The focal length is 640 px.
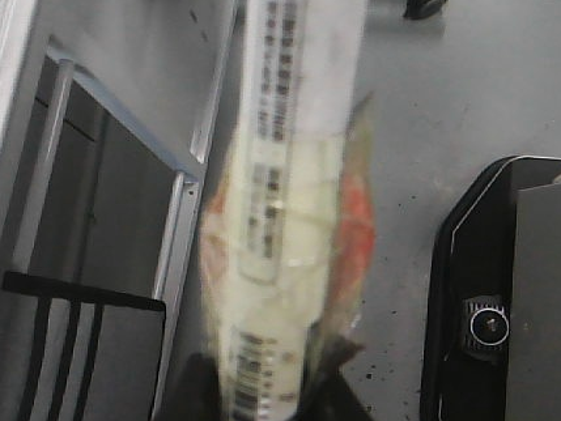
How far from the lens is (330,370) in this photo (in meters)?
0.105

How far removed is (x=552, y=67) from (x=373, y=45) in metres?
0.300

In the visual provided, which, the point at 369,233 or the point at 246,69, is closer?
the point at 246,69

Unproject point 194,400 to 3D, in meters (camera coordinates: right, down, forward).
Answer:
(-0.012, 0.027, 0.093)

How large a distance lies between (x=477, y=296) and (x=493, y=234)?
92mm

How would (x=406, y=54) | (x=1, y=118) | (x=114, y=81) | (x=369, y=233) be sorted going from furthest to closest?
1. (x=406, y=54)
2. (x=114, y=81)
3. (x=1, y=118)
4. (x=369, y=233)

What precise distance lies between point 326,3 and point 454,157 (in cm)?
105.7

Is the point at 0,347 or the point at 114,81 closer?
the point at 0,347

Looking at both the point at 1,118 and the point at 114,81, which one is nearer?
the point at 1,118

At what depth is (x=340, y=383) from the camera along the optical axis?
10.1 cm

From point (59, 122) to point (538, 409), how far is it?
61.5 centimetres

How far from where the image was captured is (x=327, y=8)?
7.7cm

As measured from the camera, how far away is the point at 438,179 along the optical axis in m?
1.088

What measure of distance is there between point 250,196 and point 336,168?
1.2 cm

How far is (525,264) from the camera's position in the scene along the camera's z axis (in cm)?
82.7

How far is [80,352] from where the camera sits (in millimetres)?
452

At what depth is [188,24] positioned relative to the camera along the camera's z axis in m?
0.620

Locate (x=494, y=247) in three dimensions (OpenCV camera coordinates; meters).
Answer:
(0.304, 0.053, 0.926)

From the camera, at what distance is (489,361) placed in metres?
0.866

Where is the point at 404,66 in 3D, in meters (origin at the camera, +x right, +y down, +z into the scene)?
(0.216, -0.252, 1.137)

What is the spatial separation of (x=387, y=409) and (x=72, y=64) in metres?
0.794

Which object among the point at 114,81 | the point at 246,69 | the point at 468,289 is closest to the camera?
the point at 246,69

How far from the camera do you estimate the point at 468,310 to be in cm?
85.6
